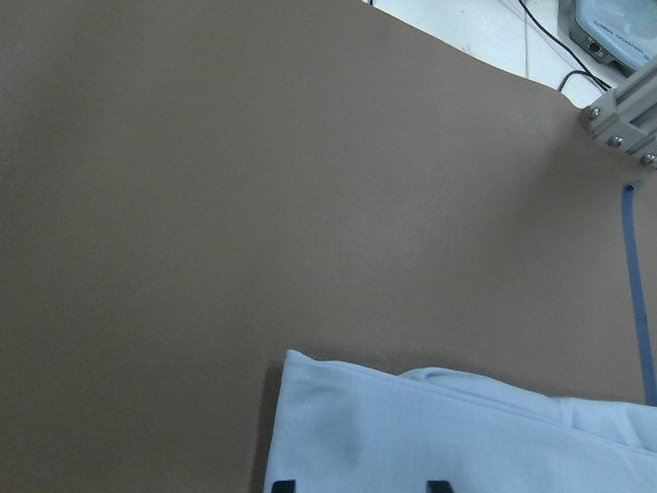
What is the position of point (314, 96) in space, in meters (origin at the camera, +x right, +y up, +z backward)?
(-0.008, 0.087, -0.272)

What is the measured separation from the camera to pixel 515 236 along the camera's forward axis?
283mm

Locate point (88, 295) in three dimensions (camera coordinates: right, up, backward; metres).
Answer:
(-0.093, -0.018, -0.185)

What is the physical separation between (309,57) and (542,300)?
0.195 metres

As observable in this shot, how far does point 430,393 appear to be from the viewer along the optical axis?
0.717 feet

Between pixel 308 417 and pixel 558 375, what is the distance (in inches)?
5.57

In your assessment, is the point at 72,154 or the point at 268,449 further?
the point at 72,154

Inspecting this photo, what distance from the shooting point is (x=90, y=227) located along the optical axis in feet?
0.643

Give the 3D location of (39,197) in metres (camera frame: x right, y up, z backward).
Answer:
(-0.117, 0.021, -0.193)

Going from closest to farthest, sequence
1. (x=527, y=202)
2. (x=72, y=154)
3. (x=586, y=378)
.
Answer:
(x=72, y=154) < (x=586, y=378) < (x=527, y=202)

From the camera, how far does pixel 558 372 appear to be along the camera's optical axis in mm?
252

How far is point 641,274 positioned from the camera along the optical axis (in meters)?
0.310

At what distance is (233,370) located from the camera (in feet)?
0.632

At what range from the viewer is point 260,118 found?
0.823ft

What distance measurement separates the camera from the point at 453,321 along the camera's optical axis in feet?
0.792

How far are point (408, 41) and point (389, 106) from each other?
0.215ft

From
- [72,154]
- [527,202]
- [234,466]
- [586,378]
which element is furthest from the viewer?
[527,202]

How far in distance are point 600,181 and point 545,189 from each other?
0.184ft

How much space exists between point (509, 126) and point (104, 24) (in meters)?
0.253

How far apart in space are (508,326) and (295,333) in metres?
0.118

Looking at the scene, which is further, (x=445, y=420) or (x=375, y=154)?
(x=375, y=154)

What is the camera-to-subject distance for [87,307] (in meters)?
0.183

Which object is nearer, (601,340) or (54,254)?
(54,254)
